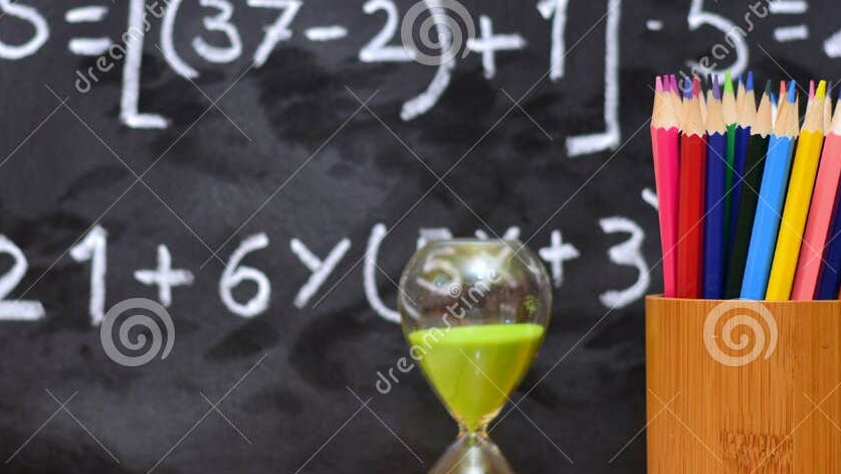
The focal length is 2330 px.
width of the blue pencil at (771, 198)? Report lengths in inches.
0.3 inches
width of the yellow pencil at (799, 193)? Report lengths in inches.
0.3 inches
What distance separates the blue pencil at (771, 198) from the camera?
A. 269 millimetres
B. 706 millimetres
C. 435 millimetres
B. 706 millimetres
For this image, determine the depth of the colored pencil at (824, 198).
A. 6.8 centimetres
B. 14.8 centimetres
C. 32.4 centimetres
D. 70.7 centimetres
D. 70.7 centimetres
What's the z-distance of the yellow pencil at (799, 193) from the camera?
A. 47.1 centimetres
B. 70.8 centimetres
B. 70.8 centimetres
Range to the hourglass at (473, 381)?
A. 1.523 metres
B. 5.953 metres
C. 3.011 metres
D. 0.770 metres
D. 0.770 metres
